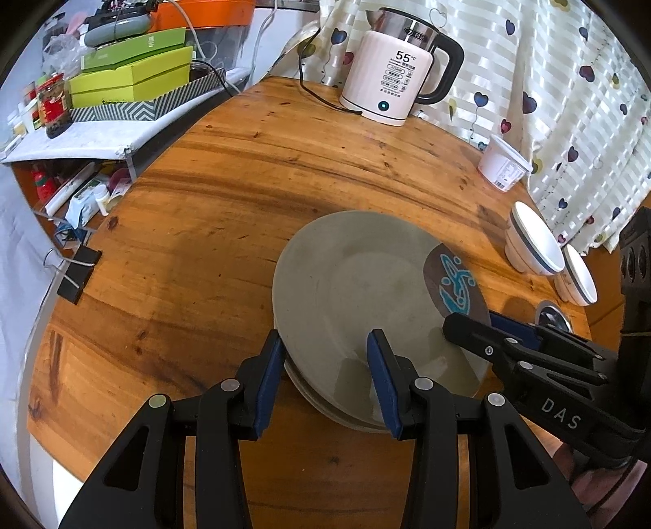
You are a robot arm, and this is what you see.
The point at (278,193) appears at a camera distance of 22.5 cm.
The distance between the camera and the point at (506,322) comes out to 14.0 cm.
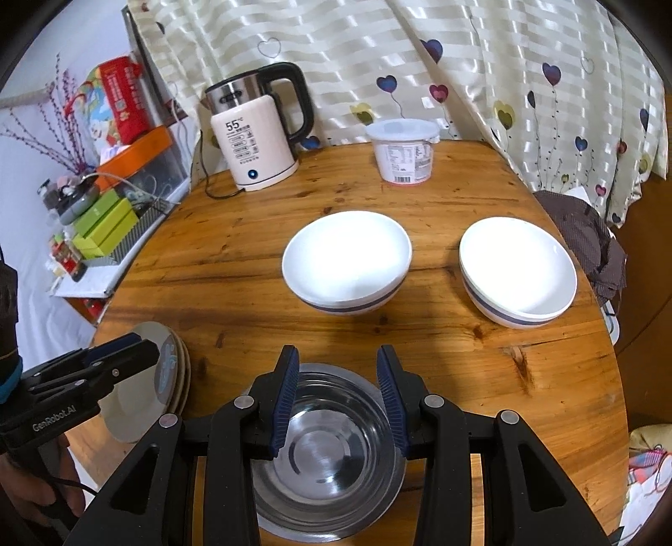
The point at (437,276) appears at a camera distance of 25.3 cm.
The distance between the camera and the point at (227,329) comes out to 26.5 cm.
